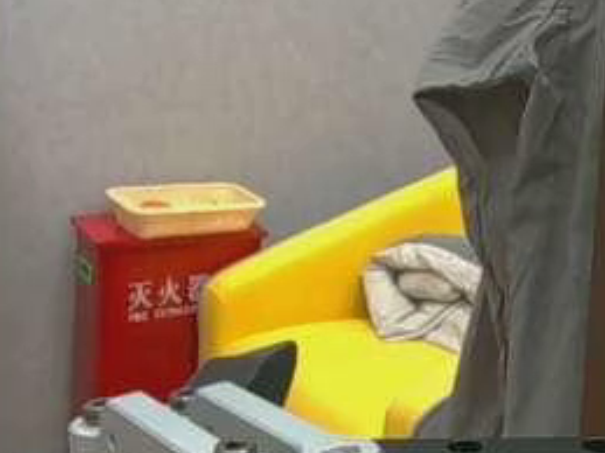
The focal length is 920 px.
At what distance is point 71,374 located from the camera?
1.856 meters

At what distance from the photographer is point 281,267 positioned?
5.596ft

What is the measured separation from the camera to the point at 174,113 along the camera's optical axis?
182.1 cm

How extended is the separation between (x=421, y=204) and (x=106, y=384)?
654 mm

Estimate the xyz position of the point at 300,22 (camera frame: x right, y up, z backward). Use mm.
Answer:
(-3, 413, -1863)

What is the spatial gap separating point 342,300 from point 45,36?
0.708 m

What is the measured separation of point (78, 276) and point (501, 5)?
136.1 cm

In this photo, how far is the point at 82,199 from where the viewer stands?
1789 mm

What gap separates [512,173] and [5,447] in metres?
1.492

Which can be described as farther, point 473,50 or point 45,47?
point 45,47

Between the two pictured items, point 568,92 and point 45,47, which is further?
point 45,47

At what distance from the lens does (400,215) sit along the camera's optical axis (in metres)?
1.795

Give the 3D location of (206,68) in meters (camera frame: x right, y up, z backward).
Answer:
(-0.180, 0.306, -1.817)

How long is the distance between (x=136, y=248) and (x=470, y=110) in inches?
47.09

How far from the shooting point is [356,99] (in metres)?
1.965

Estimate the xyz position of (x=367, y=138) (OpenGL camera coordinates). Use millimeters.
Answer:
(145, 191, -2007)

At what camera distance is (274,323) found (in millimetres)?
1724

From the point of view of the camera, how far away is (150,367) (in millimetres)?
1719

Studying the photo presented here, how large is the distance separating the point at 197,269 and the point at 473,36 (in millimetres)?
1237

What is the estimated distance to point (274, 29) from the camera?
184.3cm
